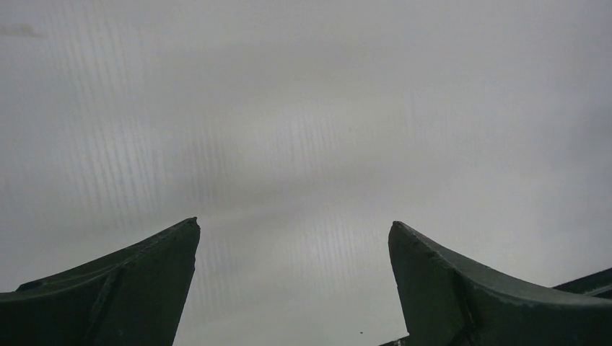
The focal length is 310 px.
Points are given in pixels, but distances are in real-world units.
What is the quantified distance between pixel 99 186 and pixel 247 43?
149mm

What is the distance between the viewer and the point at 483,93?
0.306 m

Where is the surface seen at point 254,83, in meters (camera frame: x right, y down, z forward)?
(-0.044, -0.072, 0.241)

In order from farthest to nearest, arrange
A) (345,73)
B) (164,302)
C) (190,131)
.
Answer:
(345,73) > (190,131) > (164,302)

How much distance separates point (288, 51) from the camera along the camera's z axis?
0.247 m

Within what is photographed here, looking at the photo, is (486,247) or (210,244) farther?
(486,247)

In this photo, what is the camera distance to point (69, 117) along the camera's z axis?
207 mm

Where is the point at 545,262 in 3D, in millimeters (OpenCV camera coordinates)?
(262, 97, 343)

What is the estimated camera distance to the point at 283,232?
253 mm

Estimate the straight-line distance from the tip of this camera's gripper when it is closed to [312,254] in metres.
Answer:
0.121

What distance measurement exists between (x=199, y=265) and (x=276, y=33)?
0.624 ft

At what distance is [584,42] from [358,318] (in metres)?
0.390

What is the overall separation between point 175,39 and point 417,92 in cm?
20.7

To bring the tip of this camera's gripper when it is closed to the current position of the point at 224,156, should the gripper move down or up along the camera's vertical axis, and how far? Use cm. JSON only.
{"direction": "up", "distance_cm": 3.9}

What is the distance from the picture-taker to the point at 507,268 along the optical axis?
1.076 ft

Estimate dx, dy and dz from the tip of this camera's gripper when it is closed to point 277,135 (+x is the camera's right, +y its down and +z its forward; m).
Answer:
(-0.019, -0.056, 0.100)

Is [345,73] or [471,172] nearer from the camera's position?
[345,73]

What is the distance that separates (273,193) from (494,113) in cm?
23.8

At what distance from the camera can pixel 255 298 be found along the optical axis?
0.815 feet

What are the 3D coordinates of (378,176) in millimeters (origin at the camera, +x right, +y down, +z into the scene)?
(60, 1, 276)

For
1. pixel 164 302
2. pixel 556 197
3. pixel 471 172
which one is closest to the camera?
pixel 164 302

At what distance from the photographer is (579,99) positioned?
346 millimetres

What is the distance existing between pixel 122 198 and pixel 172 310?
134mm

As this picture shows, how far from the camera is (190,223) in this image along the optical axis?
0.136 meters

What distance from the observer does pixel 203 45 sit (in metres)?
0.229

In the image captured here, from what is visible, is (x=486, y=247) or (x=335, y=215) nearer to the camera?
(x=335, y=215)

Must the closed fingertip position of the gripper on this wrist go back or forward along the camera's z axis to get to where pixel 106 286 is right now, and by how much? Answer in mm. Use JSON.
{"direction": "back", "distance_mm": 70}
